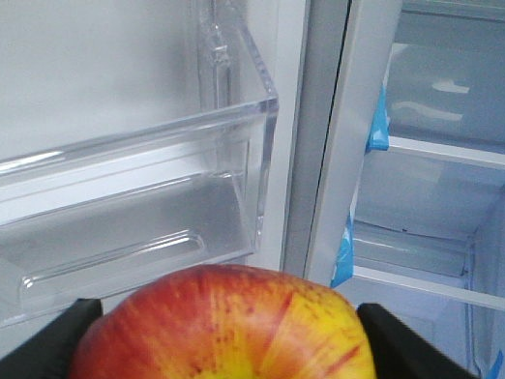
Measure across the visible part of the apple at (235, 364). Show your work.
Physical size: about 6.1 cm
Opposite edges: (72, 364), (372, 364)
Apparent size = 372 - 72 = 300 px
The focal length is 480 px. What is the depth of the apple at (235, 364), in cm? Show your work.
Distance from the camera = focal length * physical size / apparent size = 480 * 6.1 / 300 = 9.8 cm
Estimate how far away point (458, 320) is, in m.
1.028
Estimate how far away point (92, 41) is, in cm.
20.7
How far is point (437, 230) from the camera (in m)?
1.098
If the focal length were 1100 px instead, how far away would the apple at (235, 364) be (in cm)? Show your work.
Distance from the camera = focal length * physical size / apparent size = 1100 * 6.1 / 300 = 22.4 cm
